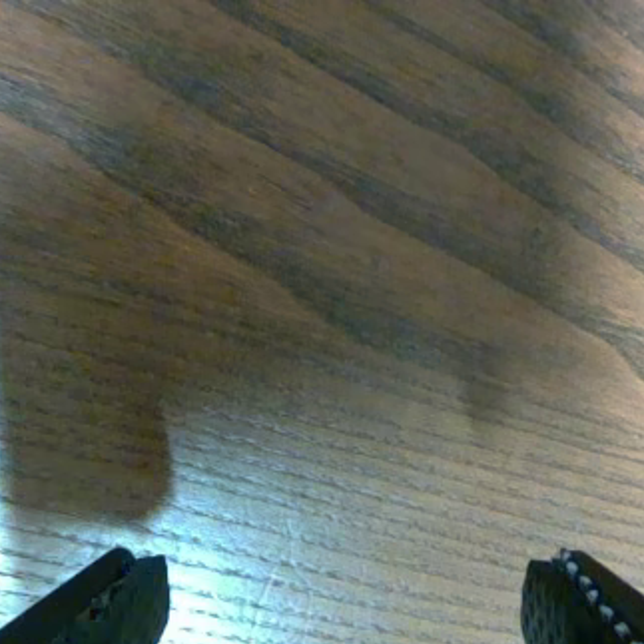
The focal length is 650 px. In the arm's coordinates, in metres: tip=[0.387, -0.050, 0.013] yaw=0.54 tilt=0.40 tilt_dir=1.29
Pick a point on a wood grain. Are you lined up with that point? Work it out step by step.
Wood grain: pixel (337, 298)
Where the gripper would land: (308, 525)
Gap right in the image ≈ 0.005 m
Gap up in the image ≈ 0.040 m
Image right, in the arm's axes = (cos(yaw), sin(yaw)) = (cos(0.54), sin(0.54)) = (0.858, 0.514)
Image up, in the arm's axes = (-sin(yaw), cos(yaw)) = (-0.514, 0.858)
Move = gap right × image right + gap up × image up = 0.005 × (0.858, 0.514) + 0.040 × (-0.514, 0.858) = (-0.016, 0.037) m
Goal = tip + move = (0.387, -0.050) + (-0.016, 0.037) = (0.371, -0.013) m
Length of the move = √((-0.016)² + 0.037²) = 0.040 m
Lined up (within 0.02 m)? 0.040 ≥ 0.02, so no
